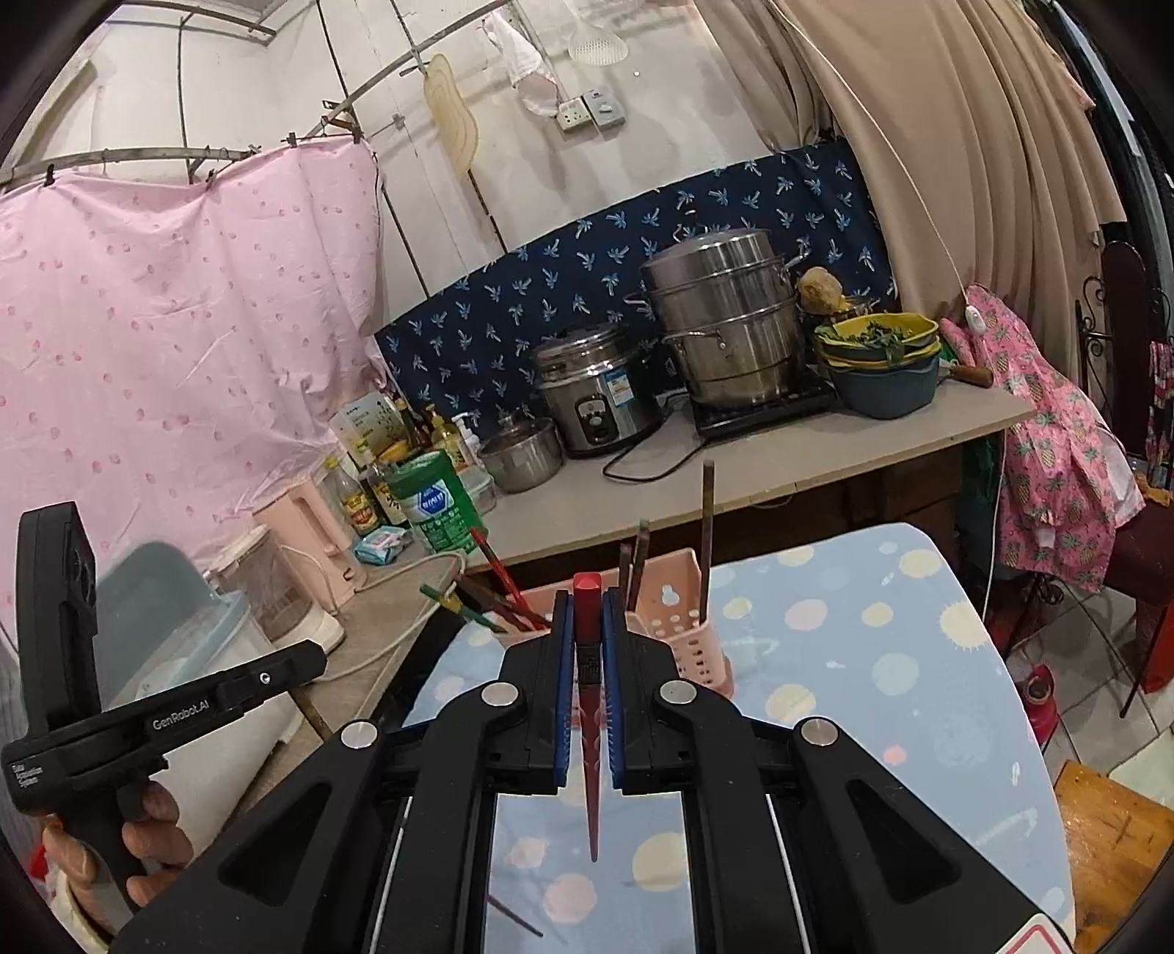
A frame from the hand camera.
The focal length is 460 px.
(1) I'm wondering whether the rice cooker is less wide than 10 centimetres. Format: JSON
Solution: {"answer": false}
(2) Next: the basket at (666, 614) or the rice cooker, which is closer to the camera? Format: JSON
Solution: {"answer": "basket"}
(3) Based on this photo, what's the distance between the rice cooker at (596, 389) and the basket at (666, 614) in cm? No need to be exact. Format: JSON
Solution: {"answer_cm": 61}
